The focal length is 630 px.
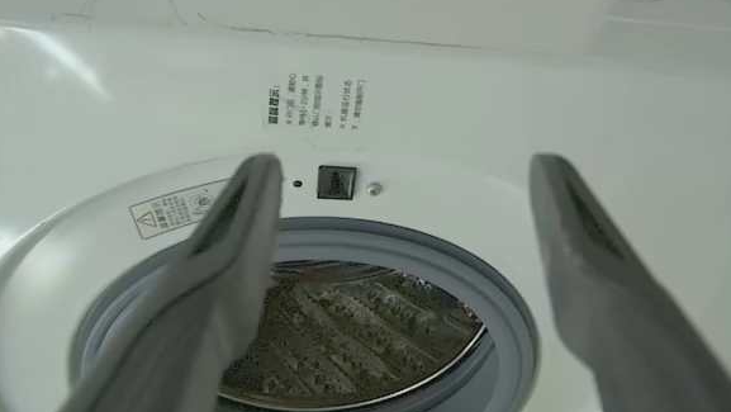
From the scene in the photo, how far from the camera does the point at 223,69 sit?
0.291 m

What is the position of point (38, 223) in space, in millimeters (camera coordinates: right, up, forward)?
(-176, -9, 347)

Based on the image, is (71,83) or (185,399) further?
(71,83)

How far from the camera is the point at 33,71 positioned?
28.8 centimetres

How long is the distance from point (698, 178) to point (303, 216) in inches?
9.20

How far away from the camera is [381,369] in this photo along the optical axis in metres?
0.688

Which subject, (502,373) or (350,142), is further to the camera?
(502,373)

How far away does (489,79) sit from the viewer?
0.302 metres

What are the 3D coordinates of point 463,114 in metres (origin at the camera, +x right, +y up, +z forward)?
(0.050, 0.047, 0.314)

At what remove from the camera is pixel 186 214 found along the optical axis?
372 millimetres

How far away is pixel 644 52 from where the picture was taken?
30.9 cm

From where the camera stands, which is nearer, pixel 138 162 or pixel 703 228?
pixel 138 162

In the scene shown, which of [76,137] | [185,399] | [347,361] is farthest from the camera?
[347,361]

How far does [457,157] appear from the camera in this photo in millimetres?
331

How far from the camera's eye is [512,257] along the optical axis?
414 millimetres

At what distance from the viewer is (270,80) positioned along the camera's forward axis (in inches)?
11.67

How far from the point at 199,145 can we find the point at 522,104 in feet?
0.543

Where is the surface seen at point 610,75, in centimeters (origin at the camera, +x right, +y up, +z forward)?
(12.4, 6.6, 30.6)

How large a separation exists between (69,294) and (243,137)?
0.179 meters

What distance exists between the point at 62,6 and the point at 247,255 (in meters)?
0.243

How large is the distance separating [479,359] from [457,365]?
0.047 meters

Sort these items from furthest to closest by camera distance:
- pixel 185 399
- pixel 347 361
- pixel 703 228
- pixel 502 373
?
pixel 347 361, pixel 502 373, pixel 703 228, pixel 185 399

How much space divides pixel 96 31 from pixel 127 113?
43mm
